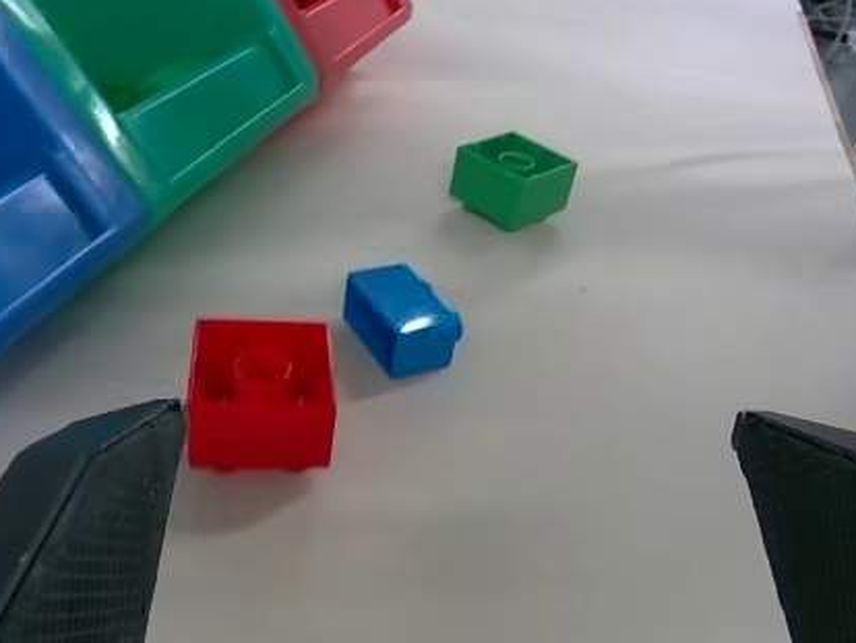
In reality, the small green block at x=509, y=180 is 4.3 centimeters wide.
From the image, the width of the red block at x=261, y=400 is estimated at 3.0 centimeters.
